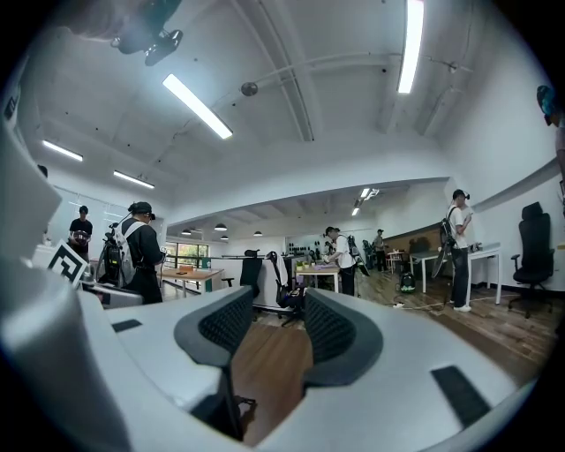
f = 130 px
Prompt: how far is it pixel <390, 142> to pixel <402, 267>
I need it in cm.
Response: approximately 402 cm

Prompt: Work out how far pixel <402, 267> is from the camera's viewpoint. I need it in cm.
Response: approximately 352 cm

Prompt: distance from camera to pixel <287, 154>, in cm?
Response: approximately 273 cm

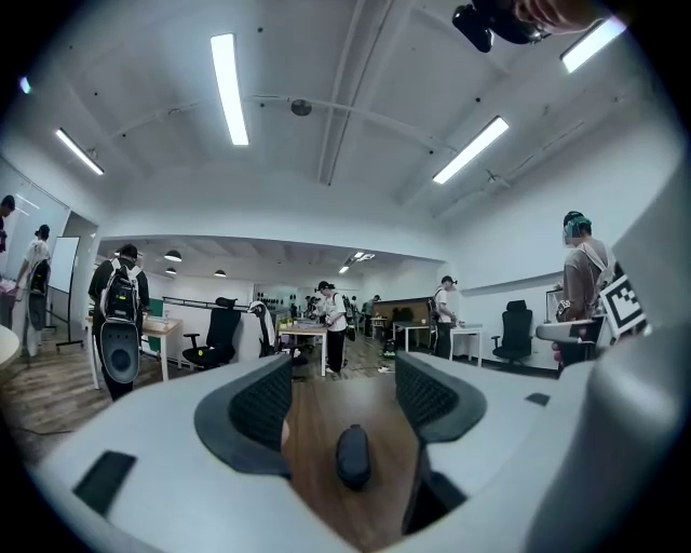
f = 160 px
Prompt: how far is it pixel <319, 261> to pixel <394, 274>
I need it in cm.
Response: approximately 252 cm

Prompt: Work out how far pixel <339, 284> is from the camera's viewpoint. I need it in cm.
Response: approximately 513 cm

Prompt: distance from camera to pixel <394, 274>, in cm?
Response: approximately 530 cm

